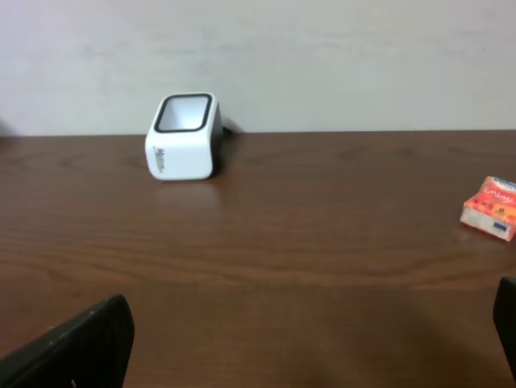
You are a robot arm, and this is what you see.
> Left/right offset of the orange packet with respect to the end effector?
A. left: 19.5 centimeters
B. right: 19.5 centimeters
B. right: 19.5 centimeters
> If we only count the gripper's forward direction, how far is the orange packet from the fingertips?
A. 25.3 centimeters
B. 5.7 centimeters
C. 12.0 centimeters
A. 25.3 centimeters
